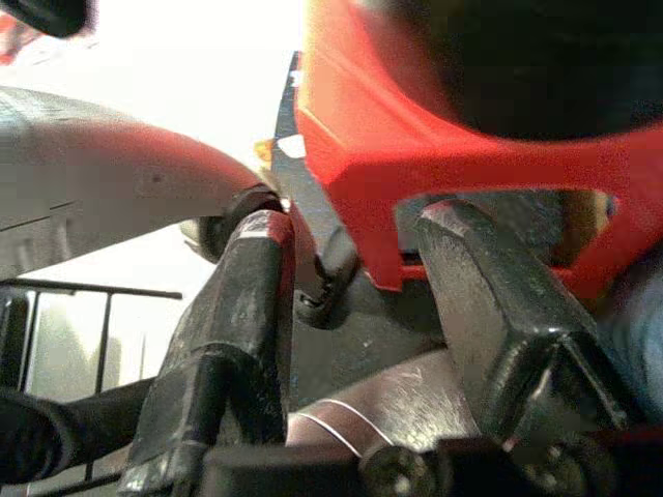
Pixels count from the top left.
Question: please estimate depth for the point at 361,224
Report lengths in inches.
Answer: 13.7 in

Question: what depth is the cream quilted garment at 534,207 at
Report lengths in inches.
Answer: not found

Question: How far is the point at 528,200 from me, looking through this camera? Report lengths in inches.
Answer: 25.9 in

Question: Estimate the real-world distance between the red stand at 414,176 and the point at 212,255. Report lengths in inches.
Answer: 7.5 in

